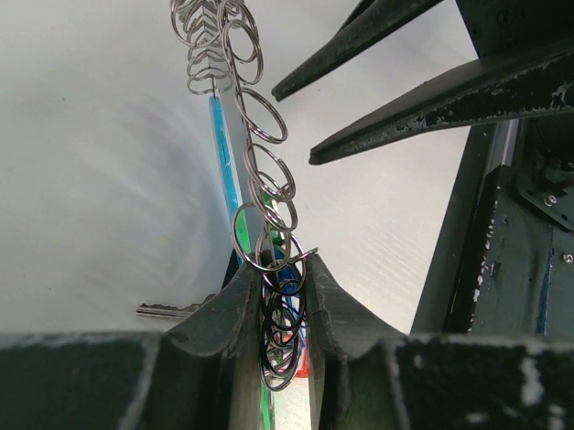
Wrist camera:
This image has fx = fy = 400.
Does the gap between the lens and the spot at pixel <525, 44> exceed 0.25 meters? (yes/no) No
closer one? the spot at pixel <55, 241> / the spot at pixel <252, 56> The spot at pixel <55, 241>
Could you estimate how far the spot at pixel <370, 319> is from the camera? 0.087 meters
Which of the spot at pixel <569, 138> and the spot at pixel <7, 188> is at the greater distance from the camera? The spot at pixel <569, 138>
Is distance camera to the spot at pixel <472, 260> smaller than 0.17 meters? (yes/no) No
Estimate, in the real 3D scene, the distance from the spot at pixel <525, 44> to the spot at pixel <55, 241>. 0.218 meters
